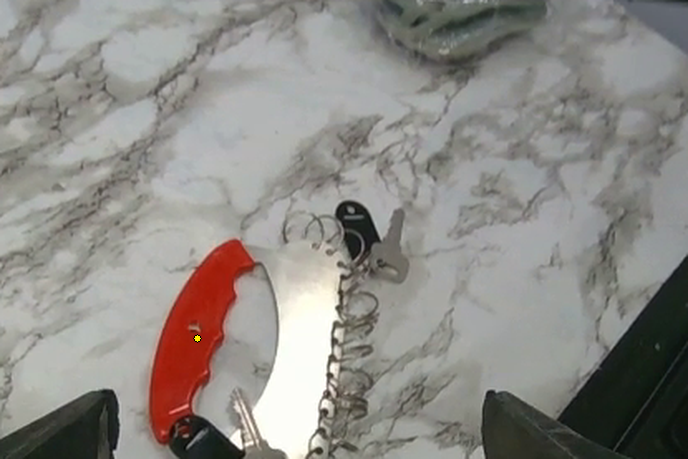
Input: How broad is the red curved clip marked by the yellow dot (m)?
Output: 0.03
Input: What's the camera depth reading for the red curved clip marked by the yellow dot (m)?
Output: 0.32
